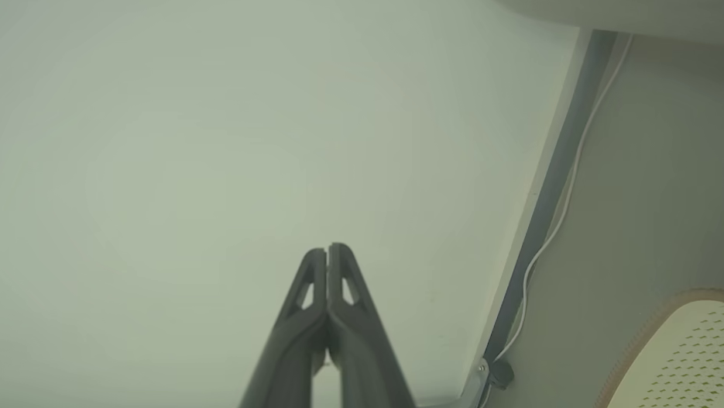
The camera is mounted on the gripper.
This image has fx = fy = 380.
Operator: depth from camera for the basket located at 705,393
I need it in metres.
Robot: 0.460 metres
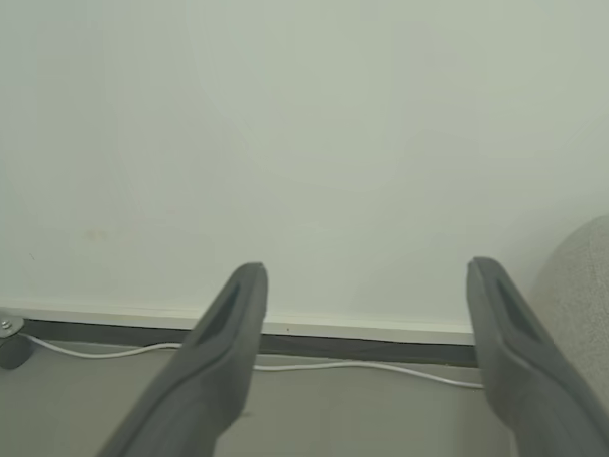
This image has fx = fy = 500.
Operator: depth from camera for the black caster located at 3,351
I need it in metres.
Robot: 0.837 metres
